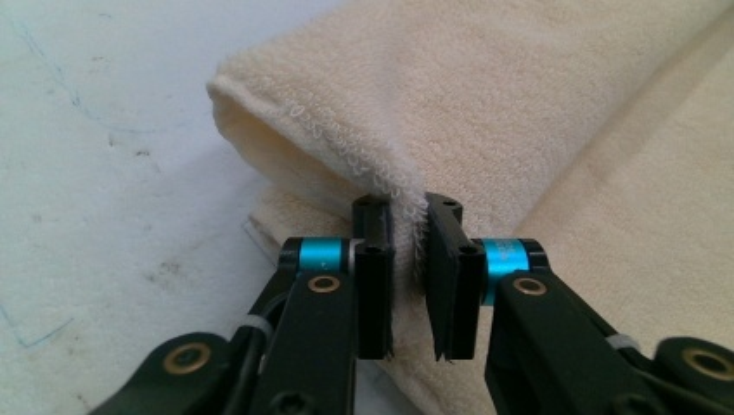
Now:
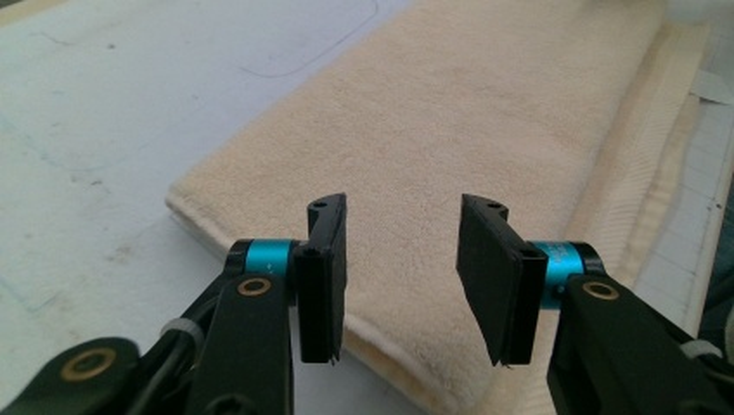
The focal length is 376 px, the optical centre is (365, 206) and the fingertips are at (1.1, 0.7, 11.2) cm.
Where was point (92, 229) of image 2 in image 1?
[129, 224]
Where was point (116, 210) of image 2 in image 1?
[166, 200]
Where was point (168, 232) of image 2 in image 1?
[238, 250]
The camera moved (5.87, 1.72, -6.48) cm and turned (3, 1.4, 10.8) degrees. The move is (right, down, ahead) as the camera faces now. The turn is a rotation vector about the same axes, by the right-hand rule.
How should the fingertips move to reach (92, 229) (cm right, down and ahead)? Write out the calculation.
Same point in image 1: (129, 224)
Lens distortion: small
Without the rotation = (129, 224) rotated by (-3, -1.4, -10.8) degrees = (124, 290)
Parallax in y = 290 − 229 = 61 px
Pixels from centre = 290 − 206 = 84 px
Depth = (focal length × move down − pixels from centre × move ahead) ÷ parallax = (376 × 1.72 − 84 × (-6.48)) ÷ 61 = (646.72 − (-544.32)) ÷ 61 = 1191.04 ÷ 61 = 19.5 cm
Right of the camera = (x − centre x) × depth ÷ focal length = (92 − 365) × 19.5 ÷ 376 = -14.2 cm
Down from the camera = (y − centre y) × depth ÷ focal length = (229 − 206) × 19.5 ÷ 376 = 1.2 cm
Offset = (right, down, depth) − fingertips = (-14.2, 1.2, 19.5) − (1.1, 0.7, 11.2) = (-15.3, 0.5, 8.3) cm
Between the fingers? no
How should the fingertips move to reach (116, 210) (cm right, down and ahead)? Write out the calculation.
Same point in image 1: (166, 200)
Lens distortion: small
Without the rotation = (166, 200) rotated by (-3, -1.4, -10.8) degrees = (158, 259)
Parallax in y = 259 − 210 = 49 px
Pixels from centre = 259 − 206 = 53 px
Depth = (focal length × move down − pixels from centre × move ahead) ÷ parallax = (376 × 1.72 − 53 × (-6.48)) ÷ 49 = (646.72 − (-343.44)) ÷ 49 = 990.16 ÷ 49 = 20.2 cm
Right of the camera = (x − centre x) × depth ÷ focal length = (116 − 365) × 20.2 ÷ 376 = -13.4 cm
Down from the camera = (y − centre y) × depth ÷ focal length = (210 − 206) × 20.2 ÷ 376 = 0.2 cm
Offset = (right, down, depth) − fingertips = (-13.4, 0.2, 20.2) − (1.1, 0.7, 11.2) = (-14.5, -0.5, 9.0) cm
Between the fingers? no
